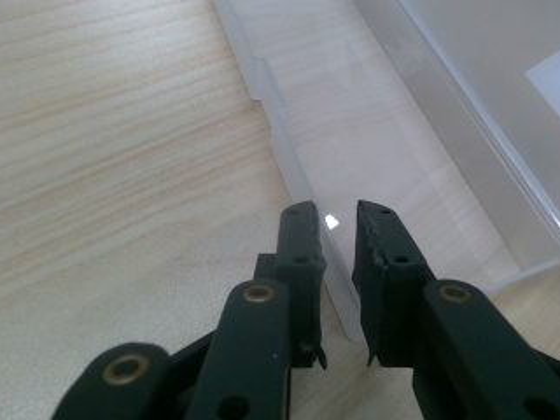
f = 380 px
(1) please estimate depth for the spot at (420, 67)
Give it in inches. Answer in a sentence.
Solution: The spot at (420, 67) lies at roughly 6.0 in from the camera.
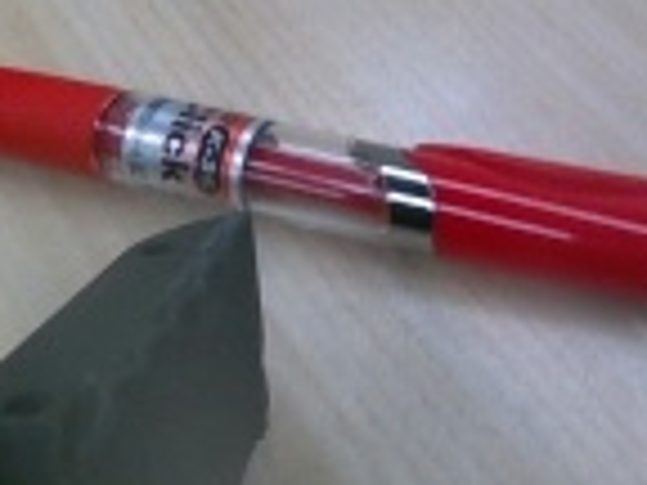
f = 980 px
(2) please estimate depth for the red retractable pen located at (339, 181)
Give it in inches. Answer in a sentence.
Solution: The red retractable pen located at (339, 181) lies at roughly 4.6 in from the camera.
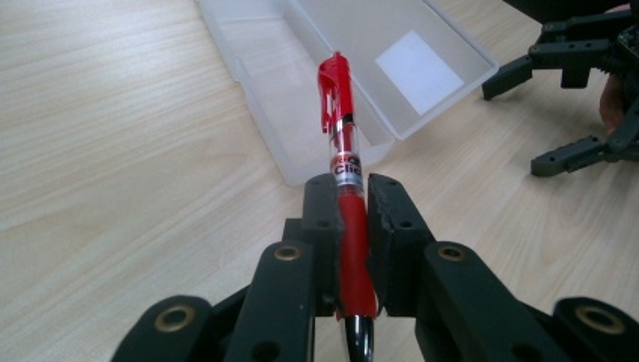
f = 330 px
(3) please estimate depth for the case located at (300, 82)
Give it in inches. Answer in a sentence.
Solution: The case located at (300, 82) lies at roughly 9.5 in from the camera.
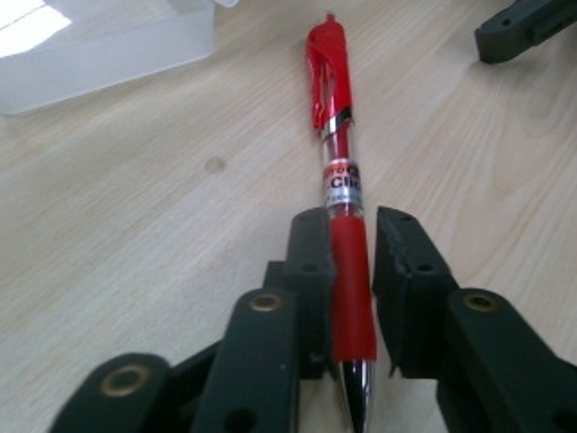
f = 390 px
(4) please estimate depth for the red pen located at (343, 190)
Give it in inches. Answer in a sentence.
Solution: The red pen located at (343, 190) lies at roughly 4.0 in from the camera.
